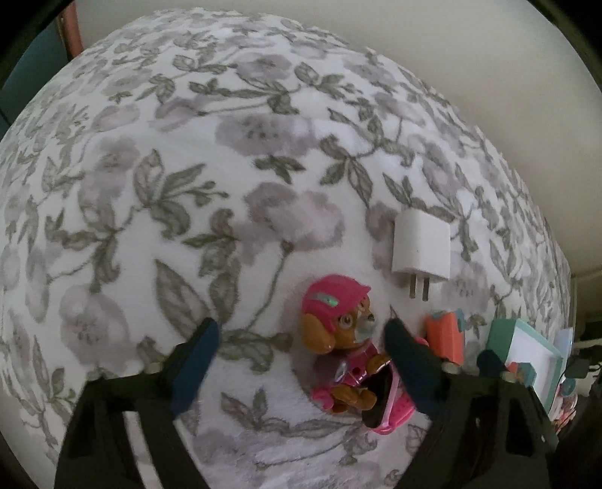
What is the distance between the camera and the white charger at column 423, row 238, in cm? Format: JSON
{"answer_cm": 13.4}

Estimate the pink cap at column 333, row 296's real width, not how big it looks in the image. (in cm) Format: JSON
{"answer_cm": 2.2}

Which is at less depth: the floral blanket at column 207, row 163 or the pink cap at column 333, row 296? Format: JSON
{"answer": "pink cap"}

